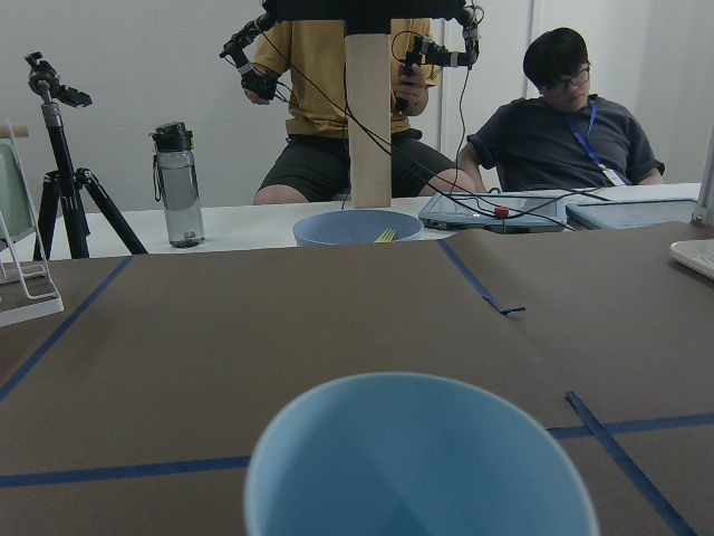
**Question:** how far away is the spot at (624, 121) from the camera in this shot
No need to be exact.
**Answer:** Around 173 centimeters.

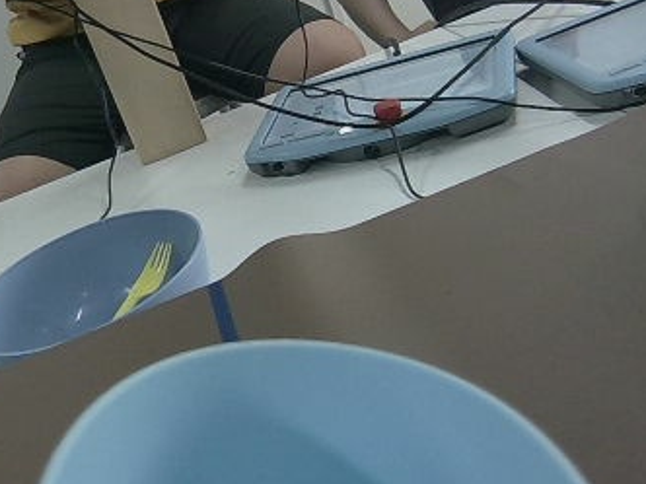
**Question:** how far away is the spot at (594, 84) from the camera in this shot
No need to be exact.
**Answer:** Around 86 centimeters.

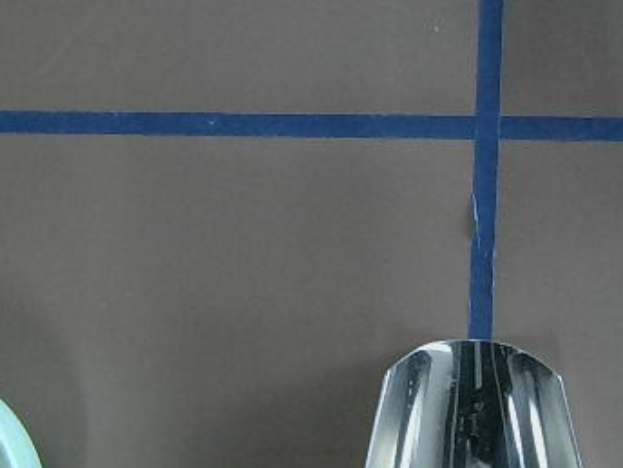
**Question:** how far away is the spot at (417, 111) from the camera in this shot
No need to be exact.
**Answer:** Around 36 centimeters.

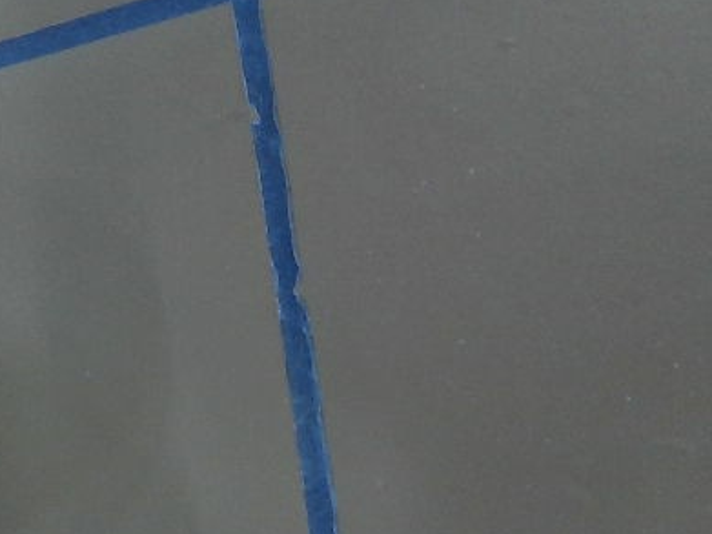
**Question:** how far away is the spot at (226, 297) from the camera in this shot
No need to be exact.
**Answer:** Around 28 centimeters.

